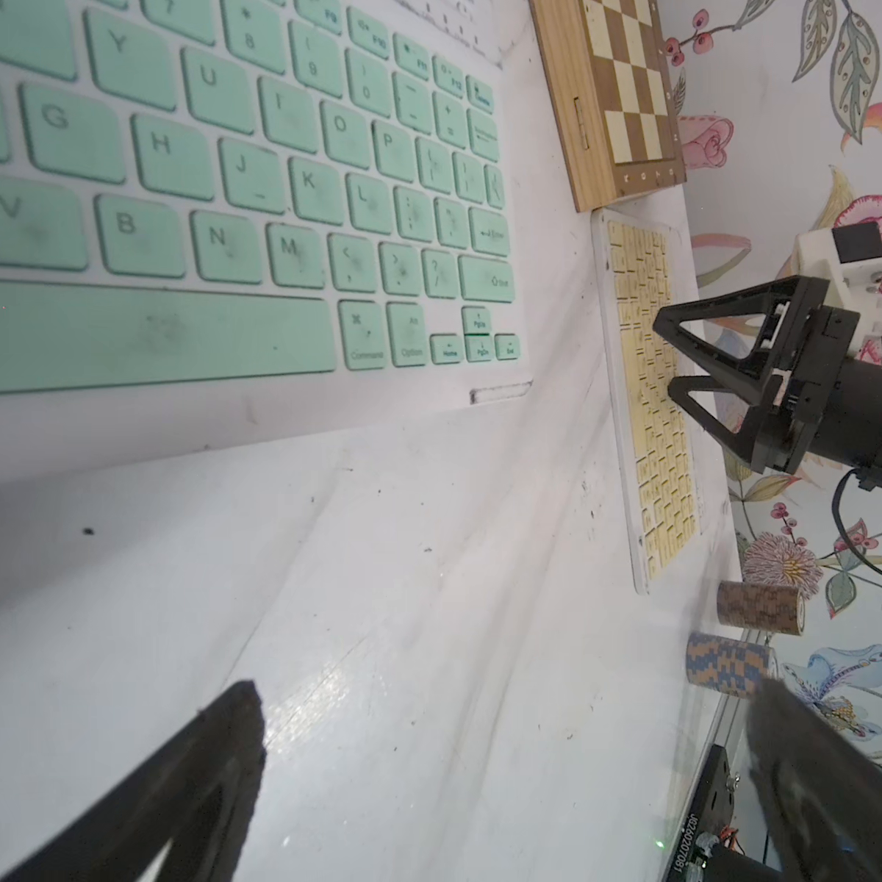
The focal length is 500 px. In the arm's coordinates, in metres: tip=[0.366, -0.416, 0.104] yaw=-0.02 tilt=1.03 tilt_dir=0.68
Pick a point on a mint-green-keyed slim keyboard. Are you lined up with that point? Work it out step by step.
Mint-green-keyed slim keyboard: pixel (113, 192)
Spot straight below the gripper: (280, 630)
Offset right in the image ≈ -0.055 m
Offset up in the image ≈ 0.095 m
Image right, in the arm's axes = (cos(yaw), sin(yaw)) = (cos(-0.02), sin(-0.02)) = (1.000, -0.020)
Image up, in the arm's axes = (-sin(yaw), cos(yaw)) = (0.020, 1.000)
Move = offset right × image right + offset up × image up = -0.055 × (1.000, -0.020) + 0.095 × (0.020, 1.000) = (-0.053, 0.096) m
Target = tip + move = (0.366, -0.416) + (-0.053, 0.096) = (0.313, -0.320) m
Length of the move = √((-0.053)² + 0.096²) = 0.110 m
Lined up (within 0.02 m)? 0.110 ≥ 0.02, so no
